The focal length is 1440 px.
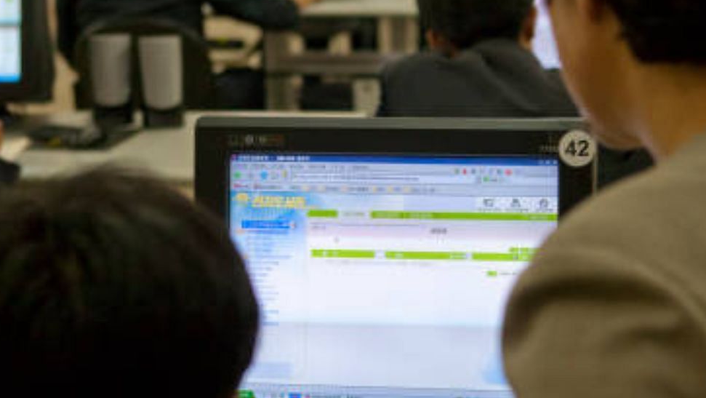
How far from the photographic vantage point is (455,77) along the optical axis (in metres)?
2.70

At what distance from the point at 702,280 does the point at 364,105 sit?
455cm

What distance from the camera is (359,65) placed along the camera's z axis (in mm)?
5362

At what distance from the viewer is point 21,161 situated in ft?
11.2

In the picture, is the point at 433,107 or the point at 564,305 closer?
the point at 564,305

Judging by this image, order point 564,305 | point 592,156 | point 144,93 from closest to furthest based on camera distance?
point 564,305, point 592,156, point 144,93

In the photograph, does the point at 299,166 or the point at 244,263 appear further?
the point at 299,166

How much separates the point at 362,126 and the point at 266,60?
3.98 m

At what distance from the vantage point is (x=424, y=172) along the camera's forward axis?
4.96 ft

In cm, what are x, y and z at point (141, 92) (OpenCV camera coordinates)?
(-54, -27, 368)

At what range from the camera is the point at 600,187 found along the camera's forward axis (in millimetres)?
2336

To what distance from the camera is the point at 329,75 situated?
217 inches

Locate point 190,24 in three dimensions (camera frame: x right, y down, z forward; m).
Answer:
(-0.54, -0.58, 4.77)

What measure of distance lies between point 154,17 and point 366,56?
135cm

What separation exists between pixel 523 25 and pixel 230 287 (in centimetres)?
203

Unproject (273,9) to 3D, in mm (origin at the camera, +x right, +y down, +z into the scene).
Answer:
(-278, -660, 5025)

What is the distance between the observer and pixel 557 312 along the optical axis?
2.49ft

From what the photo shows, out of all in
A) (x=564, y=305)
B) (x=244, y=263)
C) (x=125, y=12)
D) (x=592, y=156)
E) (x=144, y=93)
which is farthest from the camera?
(x=125, y=12)

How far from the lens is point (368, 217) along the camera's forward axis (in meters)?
1.52

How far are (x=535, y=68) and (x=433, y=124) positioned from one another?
1.23 meters

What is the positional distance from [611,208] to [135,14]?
395 centimetres

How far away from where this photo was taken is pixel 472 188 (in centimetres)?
151
